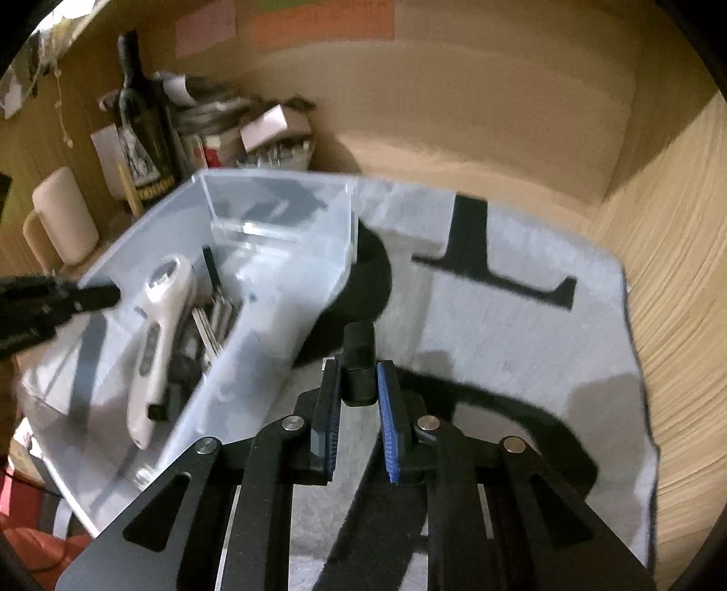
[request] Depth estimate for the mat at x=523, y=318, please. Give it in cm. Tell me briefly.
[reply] About 20.1cm.
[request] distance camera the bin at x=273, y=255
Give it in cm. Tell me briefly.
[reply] About 24.9cm from the camera.
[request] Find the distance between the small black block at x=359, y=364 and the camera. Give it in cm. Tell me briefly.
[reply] The small black block at x=359, y=364 sits about 12.1cm away.
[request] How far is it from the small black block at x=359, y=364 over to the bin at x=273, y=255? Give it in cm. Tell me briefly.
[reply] The distance is about 16.6cm.
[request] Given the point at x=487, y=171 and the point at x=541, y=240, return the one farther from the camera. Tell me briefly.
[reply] The point at x=487, y=171 is the more distant one.
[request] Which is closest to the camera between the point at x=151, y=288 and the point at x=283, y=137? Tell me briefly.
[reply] Going with the point at x=151, y=288.
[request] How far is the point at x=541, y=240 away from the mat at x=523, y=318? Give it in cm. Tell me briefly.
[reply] Roughly 11.8cm.
